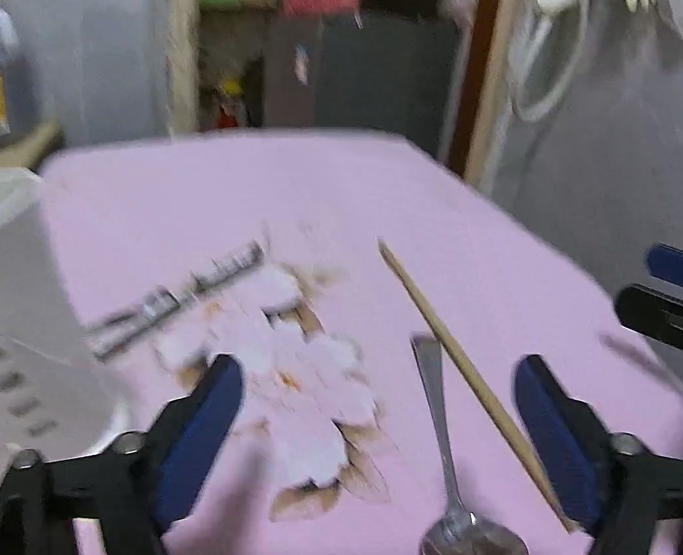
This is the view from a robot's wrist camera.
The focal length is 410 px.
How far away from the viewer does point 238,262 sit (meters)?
~0.277 meters
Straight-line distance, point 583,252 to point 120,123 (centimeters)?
~102.1 centimeters
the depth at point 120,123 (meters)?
~0.594 meters
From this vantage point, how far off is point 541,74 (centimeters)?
~80.3 centimeters
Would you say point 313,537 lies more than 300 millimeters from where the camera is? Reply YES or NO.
NO
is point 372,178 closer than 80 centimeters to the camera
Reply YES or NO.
YES
